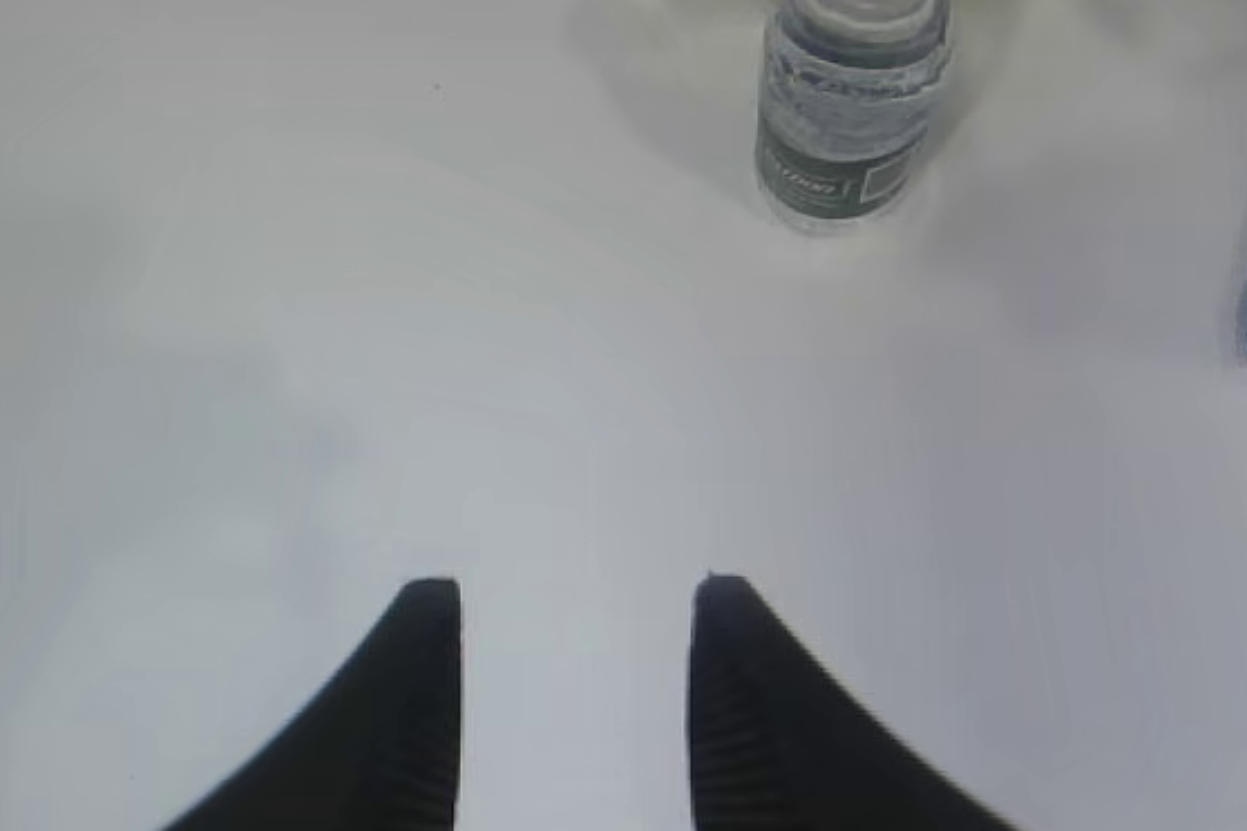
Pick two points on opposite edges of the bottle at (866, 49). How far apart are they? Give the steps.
Real size: about 5.4 cm
Edges: (766, 42), (949, 55)
Size in the image = sqrt((949 - 766)^2 + (55 - 42)^2) = 183 px
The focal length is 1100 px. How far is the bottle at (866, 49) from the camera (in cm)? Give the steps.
Depth = focal length * real size / size in the image = 1100 * 5.4 / 183 = 32.5 cm
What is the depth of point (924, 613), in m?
0.41
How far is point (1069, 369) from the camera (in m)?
0.42
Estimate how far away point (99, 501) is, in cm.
47.2
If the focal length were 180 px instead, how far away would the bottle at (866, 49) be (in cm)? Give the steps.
Depth = focal length * real size / size in the image = 180 * 5.4 / 183 = 5.3 cm
